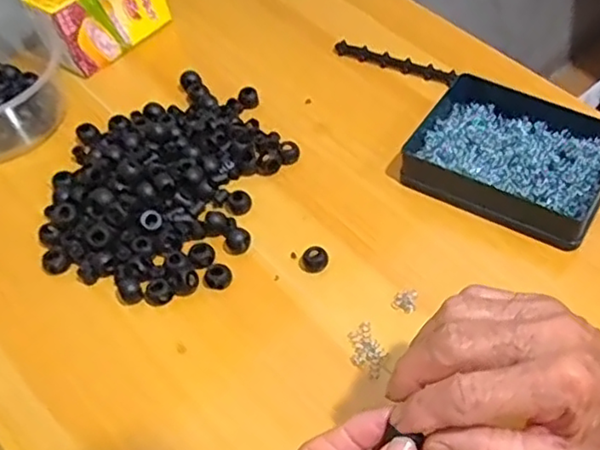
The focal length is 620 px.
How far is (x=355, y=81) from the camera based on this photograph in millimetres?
574

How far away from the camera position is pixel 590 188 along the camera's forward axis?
439 mm

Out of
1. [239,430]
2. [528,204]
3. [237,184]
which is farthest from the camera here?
[237,184]

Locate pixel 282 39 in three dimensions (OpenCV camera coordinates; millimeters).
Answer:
(-11, -170, 629)

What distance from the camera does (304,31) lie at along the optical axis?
2.077 ft

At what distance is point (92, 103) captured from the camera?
59.2 centimetres

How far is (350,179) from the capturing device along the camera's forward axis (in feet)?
1.641

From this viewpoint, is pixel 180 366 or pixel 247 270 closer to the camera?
pixel 180 366

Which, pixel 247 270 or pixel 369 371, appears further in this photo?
pixel 247 270

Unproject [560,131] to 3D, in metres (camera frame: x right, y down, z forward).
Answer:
(0.207, -0.075, 0.481)

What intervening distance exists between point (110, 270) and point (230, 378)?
4.93 inches

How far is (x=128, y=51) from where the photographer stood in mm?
640

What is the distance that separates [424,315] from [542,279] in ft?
0.301

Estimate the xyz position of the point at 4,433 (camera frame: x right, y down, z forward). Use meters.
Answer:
(-0.173, 0.128, 0.402)

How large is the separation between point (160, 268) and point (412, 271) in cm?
17.3

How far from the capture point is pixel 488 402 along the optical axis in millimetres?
244

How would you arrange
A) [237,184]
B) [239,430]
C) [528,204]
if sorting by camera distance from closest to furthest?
[239,430] → [528,204] → [237,184]

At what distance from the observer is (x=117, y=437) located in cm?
38.6

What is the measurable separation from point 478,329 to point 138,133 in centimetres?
35.5

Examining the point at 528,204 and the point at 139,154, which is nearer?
the point at 528,204

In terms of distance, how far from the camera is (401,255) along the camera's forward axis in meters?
0.442

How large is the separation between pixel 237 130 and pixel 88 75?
17.0cm

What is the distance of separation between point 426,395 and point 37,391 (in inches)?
10.52
